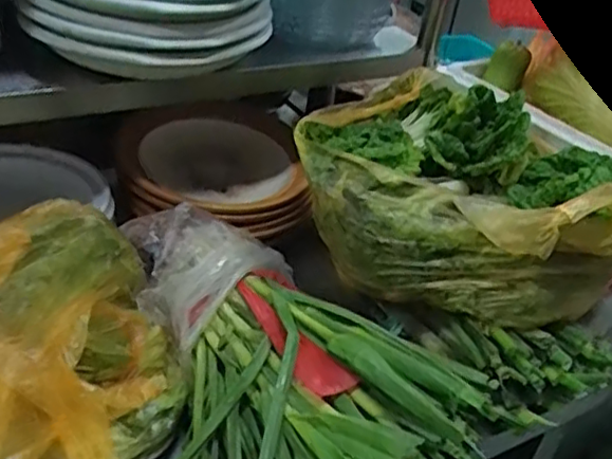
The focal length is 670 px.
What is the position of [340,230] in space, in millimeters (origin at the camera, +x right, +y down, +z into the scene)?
(46, 1, 895)

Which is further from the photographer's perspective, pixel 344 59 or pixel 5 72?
pixel 344 59

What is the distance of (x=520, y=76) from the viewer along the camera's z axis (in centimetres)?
120.6

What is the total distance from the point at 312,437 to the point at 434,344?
361 mm

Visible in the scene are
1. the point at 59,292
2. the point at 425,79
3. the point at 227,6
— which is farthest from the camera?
the point at 425,79

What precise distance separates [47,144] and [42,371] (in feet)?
1.80

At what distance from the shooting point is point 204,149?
120.8 centimetres

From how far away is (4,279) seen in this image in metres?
0.71

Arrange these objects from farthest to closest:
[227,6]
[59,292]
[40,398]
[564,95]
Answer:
[564,95] > [227,6] > [59,292] > [40,398]

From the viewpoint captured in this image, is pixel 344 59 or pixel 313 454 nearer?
pixel 313 454

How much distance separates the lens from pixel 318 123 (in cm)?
96.3

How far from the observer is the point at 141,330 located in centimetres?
77.5

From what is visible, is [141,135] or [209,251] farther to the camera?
[141,135]

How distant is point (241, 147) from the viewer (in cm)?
122.8

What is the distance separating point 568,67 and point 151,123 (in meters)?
0.69

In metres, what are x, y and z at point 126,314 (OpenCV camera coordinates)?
(-0.202, 0.096, 0.747)

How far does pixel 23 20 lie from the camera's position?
0.82 m

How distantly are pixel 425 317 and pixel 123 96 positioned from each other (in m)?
0.53

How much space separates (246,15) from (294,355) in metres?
0.46

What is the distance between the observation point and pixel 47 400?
62.0 centimetres

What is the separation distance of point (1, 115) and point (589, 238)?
0.75m

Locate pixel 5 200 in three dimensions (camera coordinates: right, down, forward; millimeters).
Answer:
(-497, -48, 1093)

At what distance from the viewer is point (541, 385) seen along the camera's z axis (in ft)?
2.77
